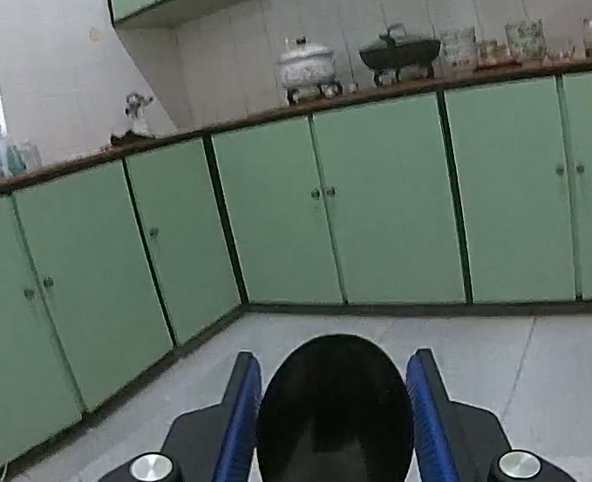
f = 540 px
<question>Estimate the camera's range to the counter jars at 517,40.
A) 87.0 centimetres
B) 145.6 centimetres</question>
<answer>B</answer>
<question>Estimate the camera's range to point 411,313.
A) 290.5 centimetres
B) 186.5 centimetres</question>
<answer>B</answer>
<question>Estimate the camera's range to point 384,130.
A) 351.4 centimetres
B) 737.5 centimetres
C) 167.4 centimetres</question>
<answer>C</answer>
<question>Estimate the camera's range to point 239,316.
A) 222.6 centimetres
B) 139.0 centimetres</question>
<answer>A</answer>
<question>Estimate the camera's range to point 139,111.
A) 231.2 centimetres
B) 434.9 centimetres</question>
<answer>A</answer>
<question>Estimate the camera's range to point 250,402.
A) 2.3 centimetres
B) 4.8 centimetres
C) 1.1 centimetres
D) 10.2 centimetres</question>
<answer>D</answer>
